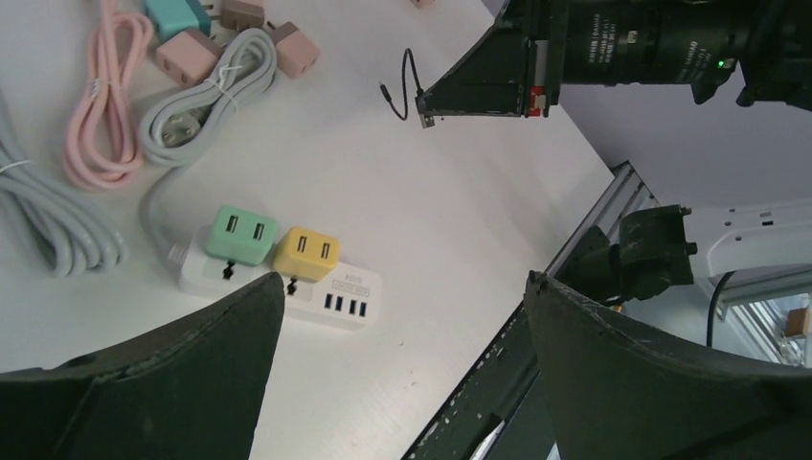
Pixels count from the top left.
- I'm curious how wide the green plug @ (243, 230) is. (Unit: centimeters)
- Around 4.0 cm, I'd say.
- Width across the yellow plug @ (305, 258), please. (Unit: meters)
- Maybe 0.044 m.
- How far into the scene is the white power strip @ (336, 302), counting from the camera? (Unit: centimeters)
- 34.2 cm.
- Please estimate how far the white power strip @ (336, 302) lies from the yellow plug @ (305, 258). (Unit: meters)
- That's roughly 0.063 m.
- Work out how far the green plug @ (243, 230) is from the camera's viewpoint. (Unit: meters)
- It's about 0.279 m away.
